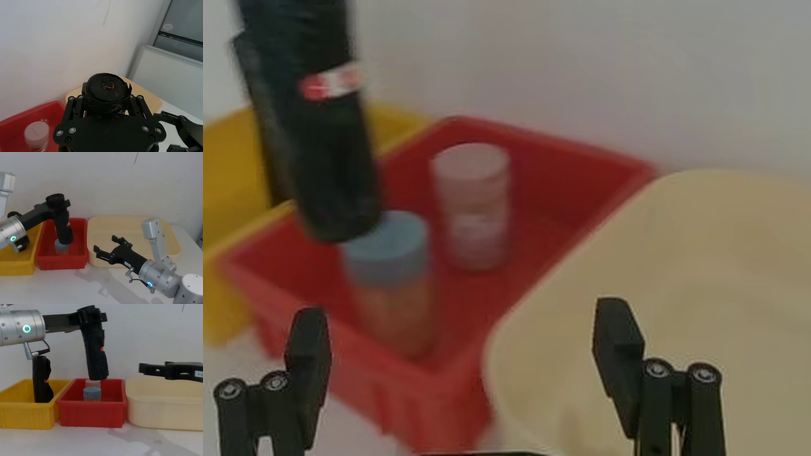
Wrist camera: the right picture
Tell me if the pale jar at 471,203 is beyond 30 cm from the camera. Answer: Yep.
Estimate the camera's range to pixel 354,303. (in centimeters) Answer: About 42.7 cm.
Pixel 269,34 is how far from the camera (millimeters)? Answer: About 224 mm.
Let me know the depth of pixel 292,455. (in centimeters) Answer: About 13.2 cm.
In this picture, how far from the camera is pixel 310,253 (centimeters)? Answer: About 41.5 cm.
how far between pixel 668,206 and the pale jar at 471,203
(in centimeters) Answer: About 12.7 cm.
